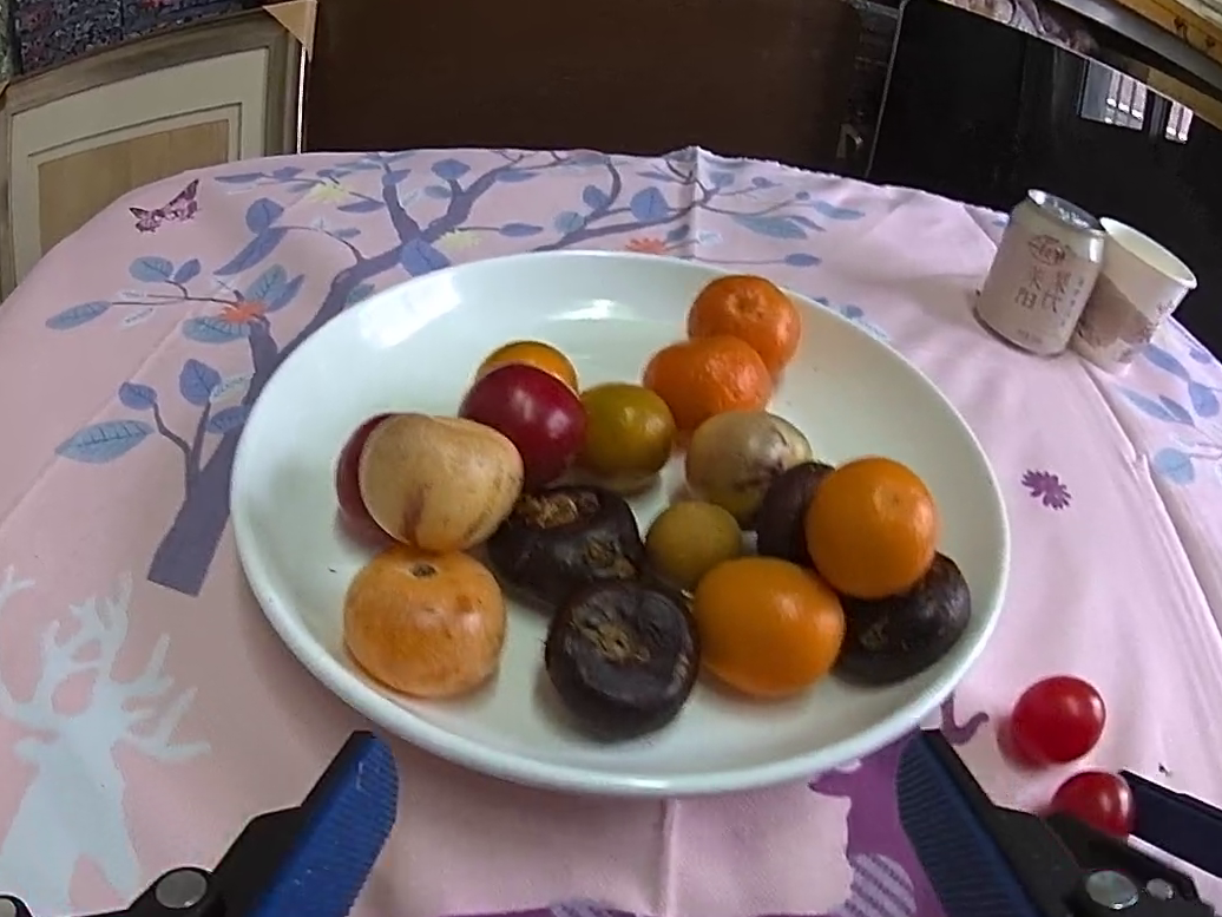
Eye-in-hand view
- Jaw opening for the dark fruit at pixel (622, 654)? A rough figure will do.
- 0.04 meters
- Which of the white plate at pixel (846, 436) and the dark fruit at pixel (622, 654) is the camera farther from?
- The white plate
